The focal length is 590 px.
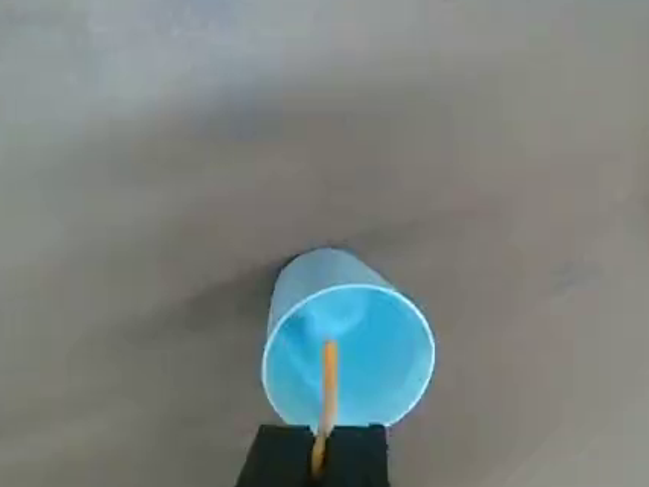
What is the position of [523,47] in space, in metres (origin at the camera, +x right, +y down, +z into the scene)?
(0.105, -0.103, 0.308)

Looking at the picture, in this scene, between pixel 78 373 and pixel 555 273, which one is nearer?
pixel 78 373

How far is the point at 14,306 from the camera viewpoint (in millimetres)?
308

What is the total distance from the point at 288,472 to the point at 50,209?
0.747 feet

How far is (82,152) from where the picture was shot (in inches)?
11.48

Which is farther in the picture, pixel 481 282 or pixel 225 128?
pixel 481 282

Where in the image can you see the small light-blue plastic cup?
(347,346)

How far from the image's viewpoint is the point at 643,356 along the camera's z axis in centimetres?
37.8

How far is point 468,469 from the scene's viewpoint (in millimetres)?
384

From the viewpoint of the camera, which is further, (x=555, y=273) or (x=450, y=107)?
(x=555, y=273)

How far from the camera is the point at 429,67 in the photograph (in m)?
0.30

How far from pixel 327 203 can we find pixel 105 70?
123mm

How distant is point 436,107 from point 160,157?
144 millimetres

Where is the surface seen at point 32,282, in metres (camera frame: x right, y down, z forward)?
(-0.148, 0.020, 0.306)

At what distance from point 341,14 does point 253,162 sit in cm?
8.4

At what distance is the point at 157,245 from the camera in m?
0.31

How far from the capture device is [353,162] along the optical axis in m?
0.31

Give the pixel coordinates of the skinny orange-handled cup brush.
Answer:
(329, 384)

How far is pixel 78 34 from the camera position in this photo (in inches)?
10.90
